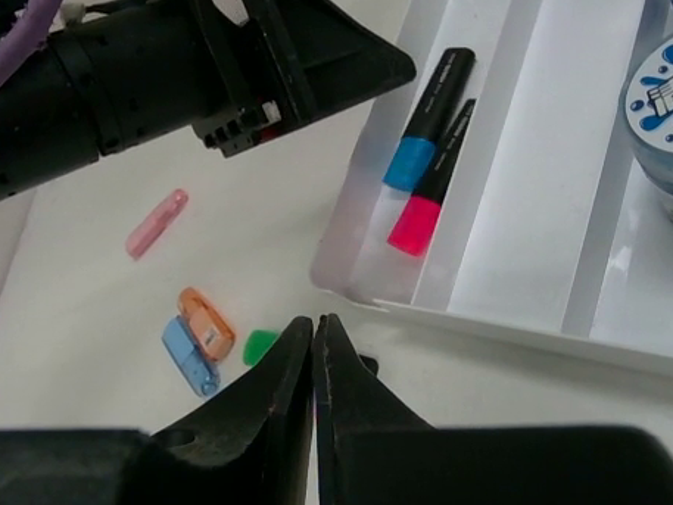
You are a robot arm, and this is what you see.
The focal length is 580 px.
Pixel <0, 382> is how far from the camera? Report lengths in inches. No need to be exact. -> 27 in
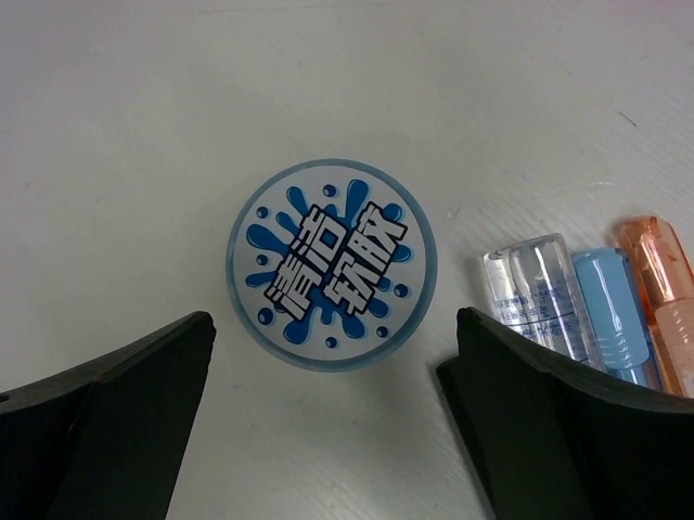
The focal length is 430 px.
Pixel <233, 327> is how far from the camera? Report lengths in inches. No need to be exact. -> 8 in
